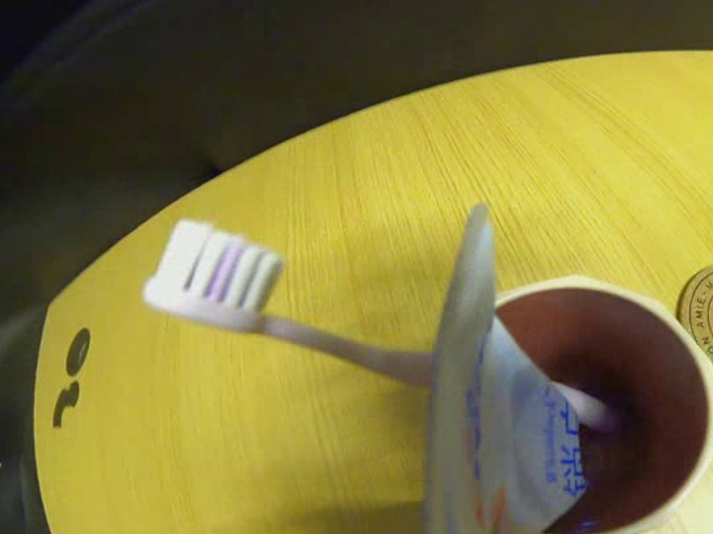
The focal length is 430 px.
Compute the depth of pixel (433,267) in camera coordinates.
10 inches or so.

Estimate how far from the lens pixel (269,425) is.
Roughly 9 inches.

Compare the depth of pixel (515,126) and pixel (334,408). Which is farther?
Pixel (515,126), I'd say.

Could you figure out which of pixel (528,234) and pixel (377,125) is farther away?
Pixel (377,125).

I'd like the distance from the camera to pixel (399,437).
Pixel (399,437) sits about 7 inches away.

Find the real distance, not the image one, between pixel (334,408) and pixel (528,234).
~6 inches

